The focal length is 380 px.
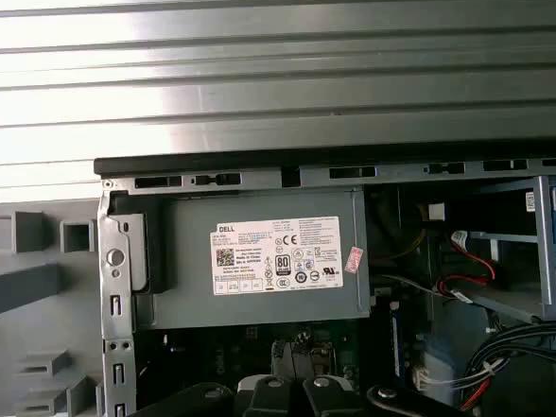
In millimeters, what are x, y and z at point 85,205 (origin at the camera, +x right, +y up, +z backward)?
(-194, 3, -370)

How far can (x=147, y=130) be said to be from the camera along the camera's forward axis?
1.244 feet

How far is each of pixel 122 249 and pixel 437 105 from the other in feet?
1.115

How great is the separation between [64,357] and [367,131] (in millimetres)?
377

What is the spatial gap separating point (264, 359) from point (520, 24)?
434mm

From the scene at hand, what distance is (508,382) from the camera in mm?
392

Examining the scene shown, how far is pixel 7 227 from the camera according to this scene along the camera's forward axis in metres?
0.363

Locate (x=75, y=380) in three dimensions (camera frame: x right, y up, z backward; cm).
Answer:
(-20.0, -17.0, -36.0)

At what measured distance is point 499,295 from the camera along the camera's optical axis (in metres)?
0.283

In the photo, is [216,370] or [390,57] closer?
[216,370]

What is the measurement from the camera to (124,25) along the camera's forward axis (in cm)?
38.2

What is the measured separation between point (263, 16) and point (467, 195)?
0.873 feet

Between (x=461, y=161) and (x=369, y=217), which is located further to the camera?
(x=369, y=217)

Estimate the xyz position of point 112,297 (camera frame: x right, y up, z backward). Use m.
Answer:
(-0.092, -0.050, -0.205)

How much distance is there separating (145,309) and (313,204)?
11.7 cm

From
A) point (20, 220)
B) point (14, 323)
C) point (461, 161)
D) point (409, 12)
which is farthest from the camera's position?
point (409, 12)

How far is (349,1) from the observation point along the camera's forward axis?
0.393 meters

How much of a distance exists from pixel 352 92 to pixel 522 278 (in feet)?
0.752

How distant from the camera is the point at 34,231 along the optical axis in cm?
35.2

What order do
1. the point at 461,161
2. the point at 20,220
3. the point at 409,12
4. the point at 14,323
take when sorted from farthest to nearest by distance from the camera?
1. the point at 409,12
2. the point at 14,323
3. the point at 20,220
4. the point at 461,161

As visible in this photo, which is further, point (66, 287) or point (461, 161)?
point (66, 287)

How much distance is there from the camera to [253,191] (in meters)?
0.219

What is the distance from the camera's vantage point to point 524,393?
39.1 centimetres
